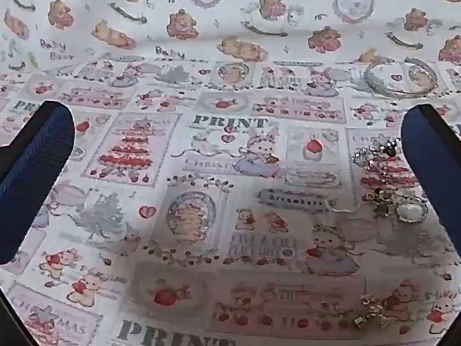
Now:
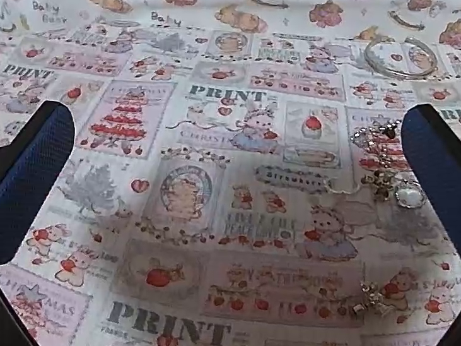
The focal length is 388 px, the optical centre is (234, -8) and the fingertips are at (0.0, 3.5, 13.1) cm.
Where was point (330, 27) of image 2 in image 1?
[329, 52]
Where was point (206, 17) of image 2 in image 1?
[208, 49]
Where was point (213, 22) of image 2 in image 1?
[215, 53]
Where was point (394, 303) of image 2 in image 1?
[396, 314]
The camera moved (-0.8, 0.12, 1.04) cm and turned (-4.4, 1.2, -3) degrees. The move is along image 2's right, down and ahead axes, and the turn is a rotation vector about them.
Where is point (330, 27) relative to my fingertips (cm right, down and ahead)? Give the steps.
In image 1: (329, 52)
Lens distortion: too large to triangulate
Depth by eye ≈ 34.5 cm
Right of the camera ≈ 8.8 cm
Down from the camera ≈ 3.2 cm
From the fingertips = (right, down, depth) - fingertips = (8.8, 3.2, 34.5) - (0.0, 3.5, 13.1) = (8.8, -0.3, 21.4) cm
If I closed now, would that point be between the fingertips? no
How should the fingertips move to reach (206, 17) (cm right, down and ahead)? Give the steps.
In image 1: (208, 49)
Lens distortion: small
Without the rotation = (208, 49) rotated by (4.4, -1.2, 3) degrees = (198, 17)
Shift in x = 198 - 206 = -8 px, too small to triangulate
Depth by eye ≈ 35.6 cm
Right of the camera = (x - centre x) · depth / focal length = (206 - 234) · 35.6 / 388 = -2.6 cm
Down from the camera = (y - centre y) · depth / focal length = (17 - (-8)) · 35.6 / 388 = 2.3 cm
From the fingertips = (right, down, depth) - fingertips = (-2.6, 2.3, 35.6) - (0.0, 3.5, 13.1) = (-2.6, -1.2, 22.5) cm
If I closed now, would that point be between the fingertips? no
